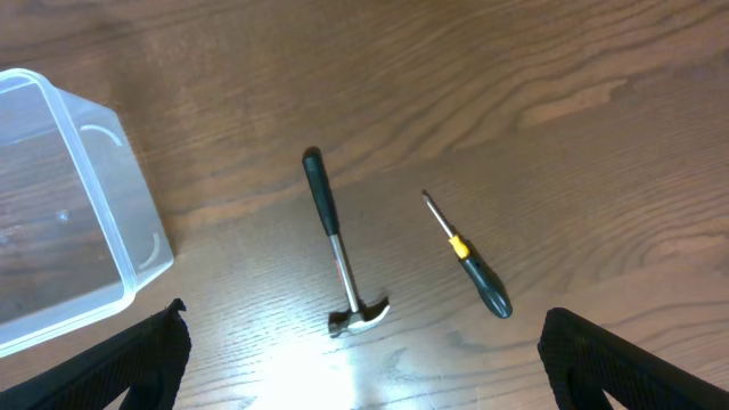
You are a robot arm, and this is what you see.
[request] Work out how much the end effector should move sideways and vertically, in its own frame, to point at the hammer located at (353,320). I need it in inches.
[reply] 0.4 inches left, 7.5 inches down.
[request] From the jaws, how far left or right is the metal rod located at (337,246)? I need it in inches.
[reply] 1.0 inches left.
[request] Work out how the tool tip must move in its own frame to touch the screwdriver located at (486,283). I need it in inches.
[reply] 4.9 inches right, 6.1 inches down, 9.1 inches forward.
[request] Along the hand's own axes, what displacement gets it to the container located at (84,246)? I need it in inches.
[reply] 10.8 inches left, 4.6 inches down, 9.3 inches forward.
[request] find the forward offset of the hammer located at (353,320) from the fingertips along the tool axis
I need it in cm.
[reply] About 21.8 centimeters.
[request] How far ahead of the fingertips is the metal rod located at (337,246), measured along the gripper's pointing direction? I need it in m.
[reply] About 0.247 meters.
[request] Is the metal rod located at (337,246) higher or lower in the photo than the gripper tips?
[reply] Higher.
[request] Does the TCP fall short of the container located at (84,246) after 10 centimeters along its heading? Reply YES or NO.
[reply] YES.
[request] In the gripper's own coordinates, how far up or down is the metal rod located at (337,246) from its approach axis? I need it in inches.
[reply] 4.8 inches down.
